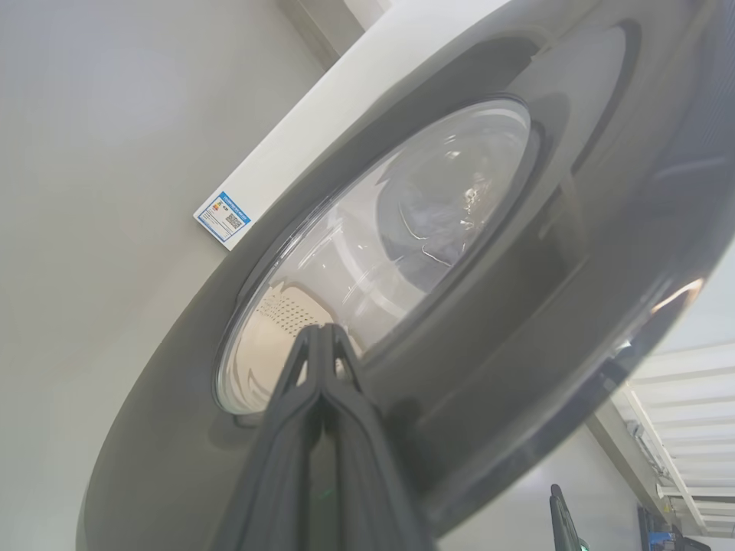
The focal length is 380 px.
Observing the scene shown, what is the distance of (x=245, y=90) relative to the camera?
82.9 centimetres

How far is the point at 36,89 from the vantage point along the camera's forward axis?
0.53 metres

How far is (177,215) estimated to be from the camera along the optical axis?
64.4 cm

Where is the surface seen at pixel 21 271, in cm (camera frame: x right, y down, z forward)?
(-47.0, -0.5, 45.8)

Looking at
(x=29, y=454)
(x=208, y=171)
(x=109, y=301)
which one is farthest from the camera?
(x=208, y=171)

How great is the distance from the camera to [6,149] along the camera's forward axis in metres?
0.48

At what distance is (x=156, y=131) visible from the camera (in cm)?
66.0

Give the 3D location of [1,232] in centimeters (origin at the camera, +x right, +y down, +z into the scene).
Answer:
(-49.8, -5.8, 45.3)

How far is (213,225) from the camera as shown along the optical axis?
67.0 centimetres

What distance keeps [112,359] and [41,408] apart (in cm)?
10.0

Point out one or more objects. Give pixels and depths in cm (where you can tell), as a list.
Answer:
- door (531, 306)
- white rack (724, 383)
- blue label sticker (222, 218): 65.0 cm

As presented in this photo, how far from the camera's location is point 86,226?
533 mm

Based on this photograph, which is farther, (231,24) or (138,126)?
(231,24)

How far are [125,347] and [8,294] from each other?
16.4 cm

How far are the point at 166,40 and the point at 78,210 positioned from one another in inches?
16.96

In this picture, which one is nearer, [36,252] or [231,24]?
[36,252]

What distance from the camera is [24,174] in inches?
19.33

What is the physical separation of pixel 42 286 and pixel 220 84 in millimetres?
553
